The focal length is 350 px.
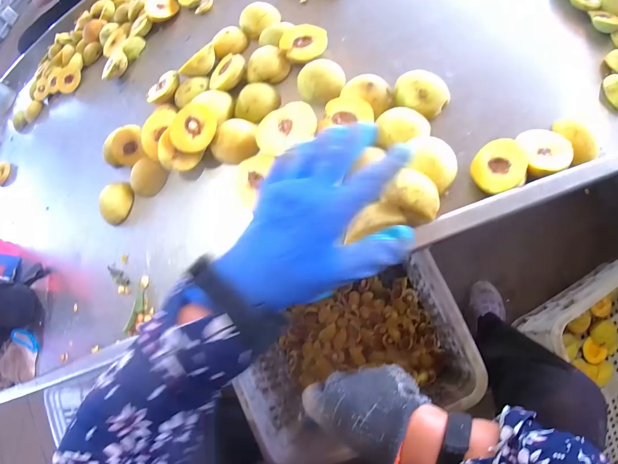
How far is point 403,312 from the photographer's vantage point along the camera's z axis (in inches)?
27.08

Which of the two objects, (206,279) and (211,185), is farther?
(211,185)

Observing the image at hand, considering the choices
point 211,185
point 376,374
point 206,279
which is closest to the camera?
point 206,279

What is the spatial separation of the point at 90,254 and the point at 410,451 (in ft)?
1.720

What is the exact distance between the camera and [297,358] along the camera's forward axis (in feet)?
2.321

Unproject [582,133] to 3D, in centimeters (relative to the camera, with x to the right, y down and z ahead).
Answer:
(33.1, -13.5, 32.5)

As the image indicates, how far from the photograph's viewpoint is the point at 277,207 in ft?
0.806

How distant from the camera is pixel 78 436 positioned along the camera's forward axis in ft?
0.582

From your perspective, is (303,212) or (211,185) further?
(211,185)

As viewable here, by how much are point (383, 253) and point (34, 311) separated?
63.3cm

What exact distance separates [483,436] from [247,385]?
1.265 feet

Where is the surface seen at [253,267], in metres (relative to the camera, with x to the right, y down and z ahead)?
(-0.036, 0.023, 0.230)

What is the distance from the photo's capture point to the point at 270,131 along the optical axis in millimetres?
412

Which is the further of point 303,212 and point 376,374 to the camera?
point 376,374

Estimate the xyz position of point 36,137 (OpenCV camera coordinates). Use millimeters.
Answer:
(-666, -256, 651)

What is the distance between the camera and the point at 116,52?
1.908 feet

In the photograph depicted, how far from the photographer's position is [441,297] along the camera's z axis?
1.553 ft

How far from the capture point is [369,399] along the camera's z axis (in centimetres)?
27.5

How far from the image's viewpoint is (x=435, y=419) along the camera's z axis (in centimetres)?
24.6

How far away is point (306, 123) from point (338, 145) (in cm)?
15.6

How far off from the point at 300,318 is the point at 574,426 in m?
0.588

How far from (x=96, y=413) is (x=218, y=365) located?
10.0 cm

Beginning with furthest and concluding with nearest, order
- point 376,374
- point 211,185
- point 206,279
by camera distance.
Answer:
point 211,185 → point 376,374 → point 206,279
